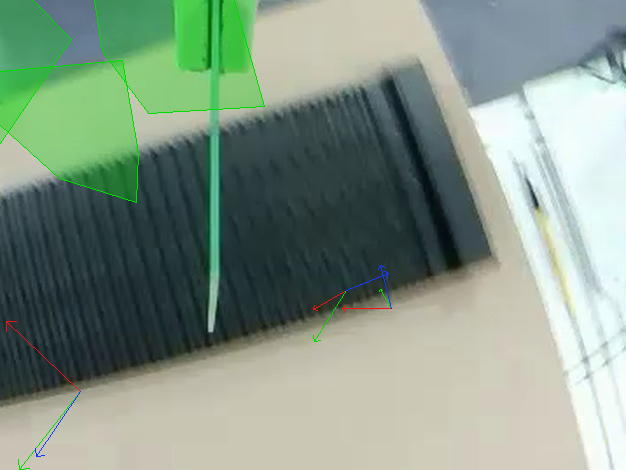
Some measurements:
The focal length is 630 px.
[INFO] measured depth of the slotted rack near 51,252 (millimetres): 498
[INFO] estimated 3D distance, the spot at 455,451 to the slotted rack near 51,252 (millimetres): 386
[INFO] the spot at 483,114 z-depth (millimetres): 701
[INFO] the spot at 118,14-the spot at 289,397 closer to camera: spot at 289,397
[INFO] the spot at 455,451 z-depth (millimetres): 510
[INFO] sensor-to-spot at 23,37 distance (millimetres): 1470
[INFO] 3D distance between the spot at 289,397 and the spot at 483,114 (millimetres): 397
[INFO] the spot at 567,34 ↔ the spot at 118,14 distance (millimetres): 1202
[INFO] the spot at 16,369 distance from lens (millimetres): 482
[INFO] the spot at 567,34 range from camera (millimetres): 1551
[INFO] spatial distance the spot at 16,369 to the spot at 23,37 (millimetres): 1282
